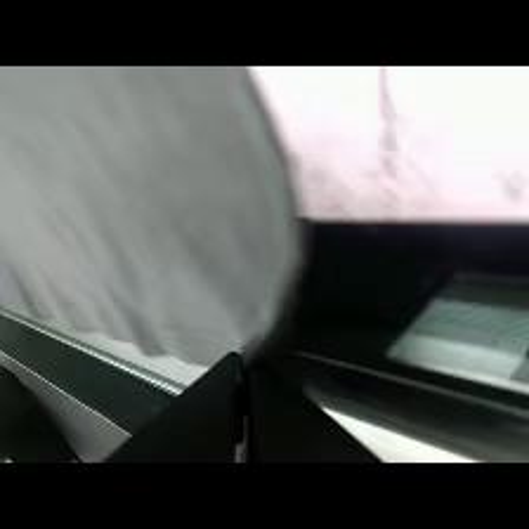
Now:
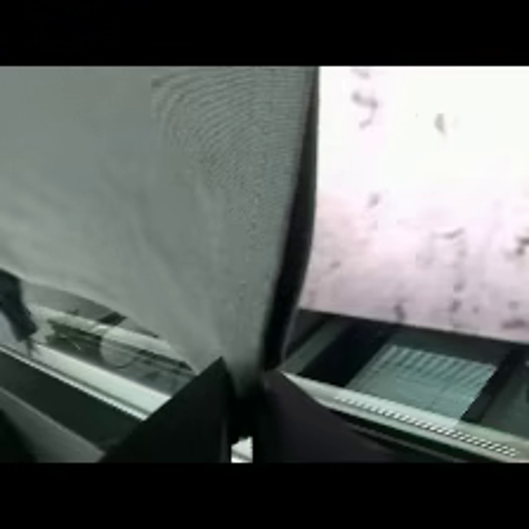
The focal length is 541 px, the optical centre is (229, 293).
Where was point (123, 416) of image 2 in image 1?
[149, 389]
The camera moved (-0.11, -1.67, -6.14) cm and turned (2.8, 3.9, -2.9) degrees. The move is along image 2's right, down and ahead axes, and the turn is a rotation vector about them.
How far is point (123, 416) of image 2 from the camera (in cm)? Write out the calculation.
Same point in image 1: (149, 389)
Lens distortion: small
Corrected for the turn = (149, 389) rotated by (-2.8, -3.9, 2.9) degrees = (104, 413)
Shift in x = 104 - 123 = -19 px
Pixels from centre = 104 - 229 = -125 px
Depth = (focal length * move right - pixels from centre * move ahead) / shift = (541 * (-0.11) - (-125) * (-6.14)) / (-19) = (-59.51 - 767.5) / (-19) = -827.01 / (-19) = 43.5 cm
